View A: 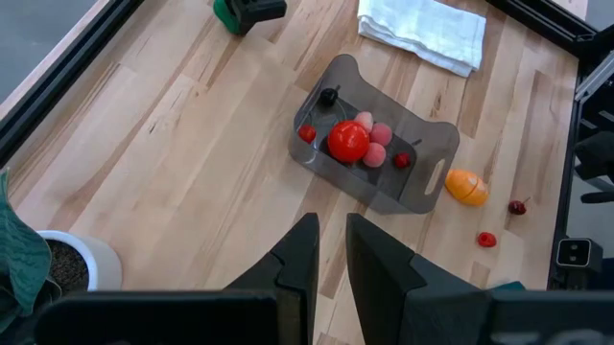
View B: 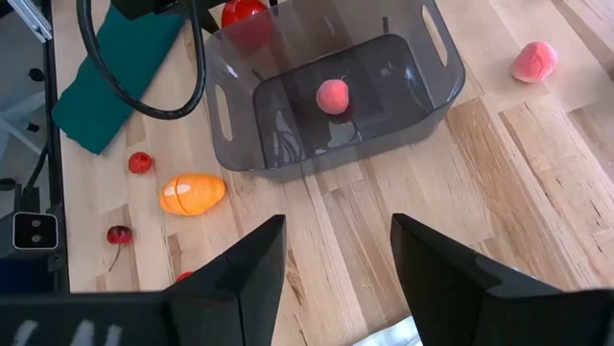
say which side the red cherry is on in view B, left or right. Left
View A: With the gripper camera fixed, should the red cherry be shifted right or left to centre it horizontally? Left
